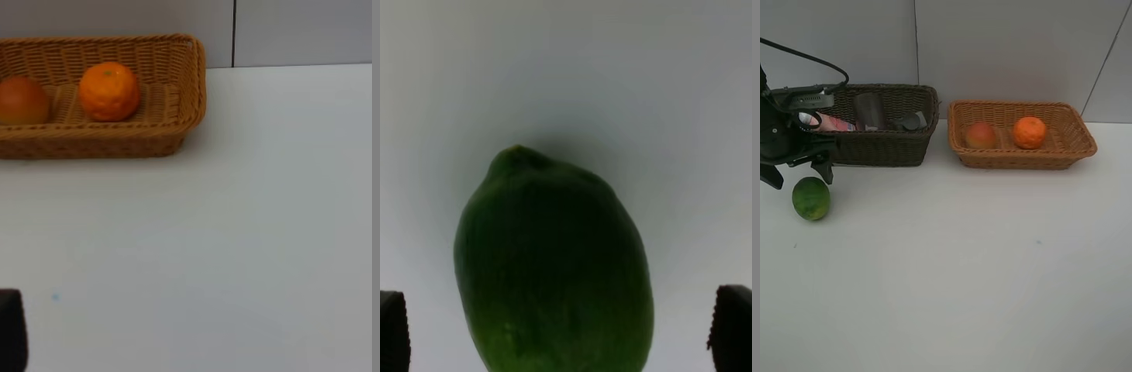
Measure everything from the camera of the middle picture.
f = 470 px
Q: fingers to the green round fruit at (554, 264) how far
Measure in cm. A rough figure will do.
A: 2
